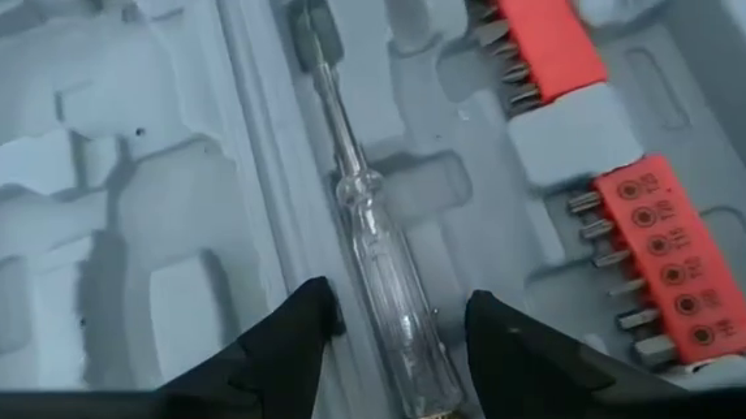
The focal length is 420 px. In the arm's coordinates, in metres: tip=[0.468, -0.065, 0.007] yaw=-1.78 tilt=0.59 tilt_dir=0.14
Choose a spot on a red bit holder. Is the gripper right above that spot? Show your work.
Red bit holder: at (662, 233)
Where the gripper would land: (399, 311)
Offset right in the picture ≈ 0.065 m
Offset up in the picture ≈ 0.019 m
Picture right, in the arm's axes = (cos(yaw), sin(yaw)) = (cos(-1.78), sin(-1.78)) = (-0.208, -0.978)
Picture up, in the arm's axes = (-sin(yaw), cos(yaw)) = (0.978, -0.208)
Move = offset right · picture right + offset up · picture up = 0.065 · (-0.208, -0.978) + 0.019 · (0.978, -0.208) = (0.005, -0.068) m
Goal = tip + move = (0.468, -0.065) + (0.005, -0.068) = (0.473, -0.133) m
Distance to move = √(0.005² + (-0.068)²) = 0.068 m
Lined up (within 0.02 m)? 0.068 ≥ 0.02, so no
